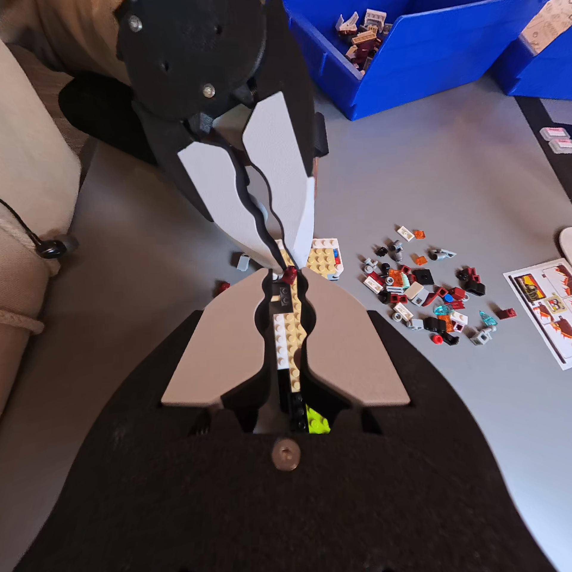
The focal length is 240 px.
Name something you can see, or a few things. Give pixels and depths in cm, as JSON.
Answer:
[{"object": "sticker sheet", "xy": [545, 306], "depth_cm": 24.0}, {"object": "dark red brick", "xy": [289, 275], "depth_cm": 14.9}, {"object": "model", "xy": [325, 256], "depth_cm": 20.9}]

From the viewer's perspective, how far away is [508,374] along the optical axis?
209 millimetres

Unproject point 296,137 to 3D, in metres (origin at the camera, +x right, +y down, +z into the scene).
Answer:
(0.005, -0.075, 0.122)

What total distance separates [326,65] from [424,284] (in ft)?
0.91

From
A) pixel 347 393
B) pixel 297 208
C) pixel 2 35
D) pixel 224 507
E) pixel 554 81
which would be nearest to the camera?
pixel 224 507

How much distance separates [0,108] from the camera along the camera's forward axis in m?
0.15

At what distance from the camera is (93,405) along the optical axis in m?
0.17

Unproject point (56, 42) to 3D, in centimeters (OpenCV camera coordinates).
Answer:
(-21.8, -23.1, 22.8)

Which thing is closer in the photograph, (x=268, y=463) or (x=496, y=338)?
(x=268, y=463)

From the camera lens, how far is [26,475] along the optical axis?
0.15m

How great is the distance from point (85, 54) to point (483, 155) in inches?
18.23

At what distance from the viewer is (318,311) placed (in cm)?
9.5

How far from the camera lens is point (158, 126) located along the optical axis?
128mm

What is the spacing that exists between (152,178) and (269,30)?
0.18 metres

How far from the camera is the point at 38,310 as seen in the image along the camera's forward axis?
16.8 cm

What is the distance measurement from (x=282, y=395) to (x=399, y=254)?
0.550 feet

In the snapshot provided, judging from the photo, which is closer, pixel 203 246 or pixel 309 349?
pixel 309 349

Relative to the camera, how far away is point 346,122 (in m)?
0.31
